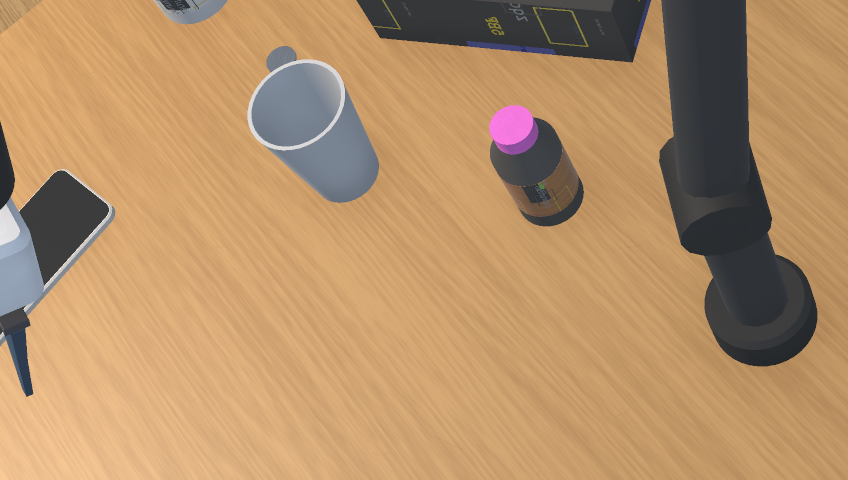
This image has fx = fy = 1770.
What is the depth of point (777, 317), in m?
1.112
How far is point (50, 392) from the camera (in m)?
1.310
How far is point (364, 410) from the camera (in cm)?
121.8
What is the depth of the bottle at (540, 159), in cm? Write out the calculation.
Actual size ≈ 4.6 cm
Edge pixels: (503, 182), (563, 147)
Size in pixels = sqrt((563 - 503)^2 + (182 - 147)^2) = 69 px
Depth = focal length * actual size / size in pixels = 1770 * 4.6 / 69 = 118.0 cm
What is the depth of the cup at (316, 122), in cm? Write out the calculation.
Actual size ≈ 11.0 cm
Edge pixels: (265, 78), (376, 174)
Size in pixels = sqrt((376 - 265)^2 + (174 - 78)^2) = 147 px
Depth = focal length * actual size / size in pixels = 1770 * 11.0 / 147 = 132.4 cm
